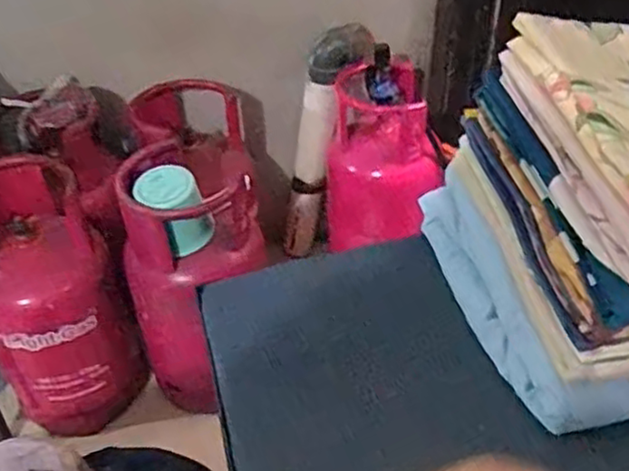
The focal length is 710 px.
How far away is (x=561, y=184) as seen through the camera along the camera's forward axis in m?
0.673

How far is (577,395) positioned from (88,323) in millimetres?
1056

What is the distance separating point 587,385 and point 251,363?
429 mm

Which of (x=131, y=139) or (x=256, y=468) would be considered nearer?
(x=256, y=468)

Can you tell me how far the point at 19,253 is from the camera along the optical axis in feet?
4.780

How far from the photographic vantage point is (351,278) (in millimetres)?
925

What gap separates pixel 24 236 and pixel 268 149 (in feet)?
3.216

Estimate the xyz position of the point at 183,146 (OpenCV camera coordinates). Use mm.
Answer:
(-293, -199, 1609)

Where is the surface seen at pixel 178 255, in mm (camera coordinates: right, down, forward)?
(-274, 42, 1435)

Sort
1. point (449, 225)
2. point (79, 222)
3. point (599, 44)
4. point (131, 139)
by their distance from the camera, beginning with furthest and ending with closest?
point (131, 139) > point (79, 222) > point (449, 225) > point (599, 44)

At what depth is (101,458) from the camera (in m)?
1.155

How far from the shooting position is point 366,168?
70.95 inches

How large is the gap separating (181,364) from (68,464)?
0.652 metres

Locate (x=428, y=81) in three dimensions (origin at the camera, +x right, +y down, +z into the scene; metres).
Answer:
(0.326, -0.441, 2.046)

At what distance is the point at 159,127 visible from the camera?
1637mm

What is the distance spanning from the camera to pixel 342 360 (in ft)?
2.995

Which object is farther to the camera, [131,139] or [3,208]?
[131,139]

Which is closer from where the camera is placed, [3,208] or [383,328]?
[383,328]

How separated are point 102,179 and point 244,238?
0.309 m

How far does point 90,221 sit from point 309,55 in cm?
68.3

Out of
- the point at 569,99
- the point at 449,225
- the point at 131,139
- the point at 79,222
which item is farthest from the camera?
the point at 131,139

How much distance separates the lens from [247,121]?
2064 millimetres

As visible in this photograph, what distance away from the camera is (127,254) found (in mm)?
1447
